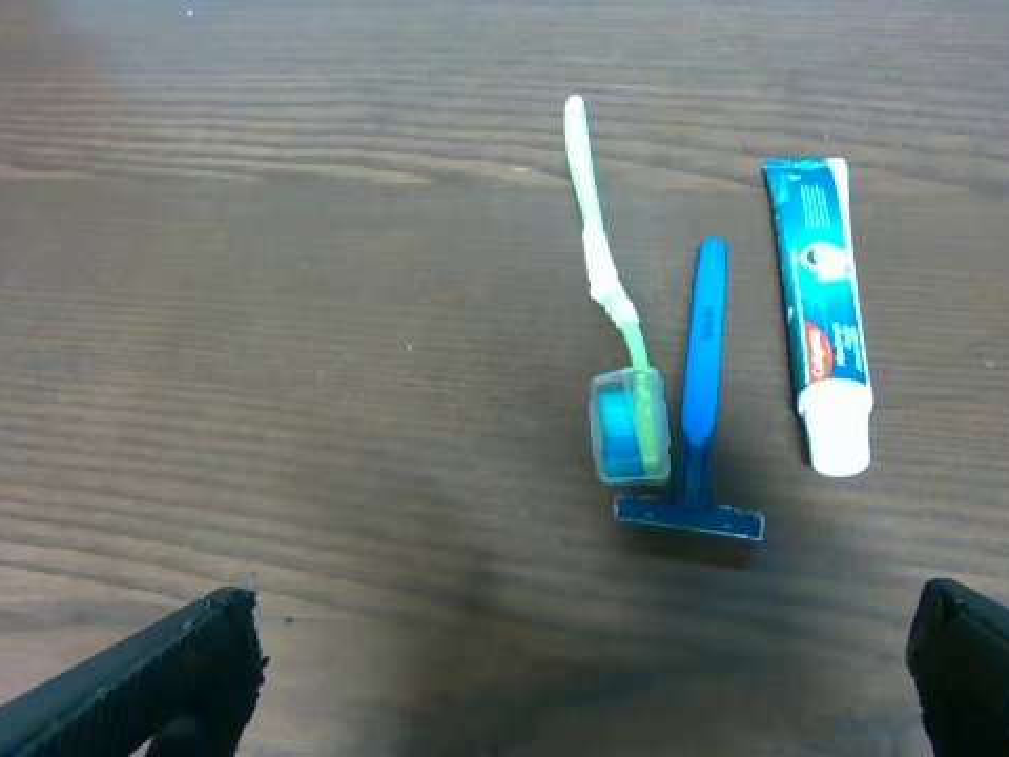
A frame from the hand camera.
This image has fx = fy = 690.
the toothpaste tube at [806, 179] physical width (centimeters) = 2.1
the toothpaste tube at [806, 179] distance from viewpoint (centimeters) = 25.6
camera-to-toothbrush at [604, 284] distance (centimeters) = 25.1
